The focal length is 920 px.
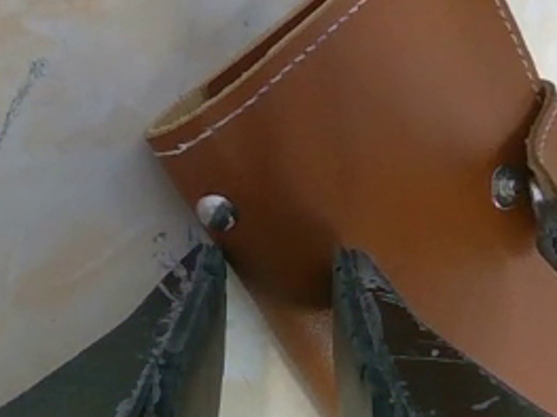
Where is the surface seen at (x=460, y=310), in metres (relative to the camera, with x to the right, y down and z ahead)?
(0.034, 0.019, 0.172)

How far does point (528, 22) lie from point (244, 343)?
0.343 feet

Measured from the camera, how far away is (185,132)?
140 millimetres

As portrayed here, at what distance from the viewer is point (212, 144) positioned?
141 mm

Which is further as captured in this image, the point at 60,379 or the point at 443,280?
the point at 443,280

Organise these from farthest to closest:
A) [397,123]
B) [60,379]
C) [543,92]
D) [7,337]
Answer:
[543,92] > [397,123] > [7,337] > [60,379]

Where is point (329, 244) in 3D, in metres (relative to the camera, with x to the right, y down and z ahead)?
(0.008, 0.006, 0.152)

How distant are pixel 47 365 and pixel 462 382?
0.070 m

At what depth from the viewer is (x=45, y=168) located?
137 millimetres

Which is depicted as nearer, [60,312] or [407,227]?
[60,312]

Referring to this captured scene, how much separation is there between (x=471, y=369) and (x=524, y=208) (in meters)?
0.092

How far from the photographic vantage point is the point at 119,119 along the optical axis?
0.474ft

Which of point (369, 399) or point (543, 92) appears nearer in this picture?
point (369, 399)

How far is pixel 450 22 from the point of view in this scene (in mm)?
169

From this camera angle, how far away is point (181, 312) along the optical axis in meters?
0.114

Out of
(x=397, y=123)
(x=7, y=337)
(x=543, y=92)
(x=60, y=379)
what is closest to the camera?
(x=60, y=379)

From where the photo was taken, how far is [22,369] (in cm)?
13.5

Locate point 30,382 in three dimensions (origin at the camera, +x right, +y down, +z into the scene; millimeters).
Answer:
(-37, 25, 136)

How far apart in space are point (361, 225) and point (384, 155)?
0.51 inches

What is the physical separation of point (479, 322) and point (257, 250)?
5.2 cm

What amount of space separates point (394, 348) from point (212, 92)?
0.067 m

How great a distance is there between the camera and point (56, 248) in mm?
138

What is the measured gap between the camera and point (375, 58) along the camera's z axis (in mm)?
156
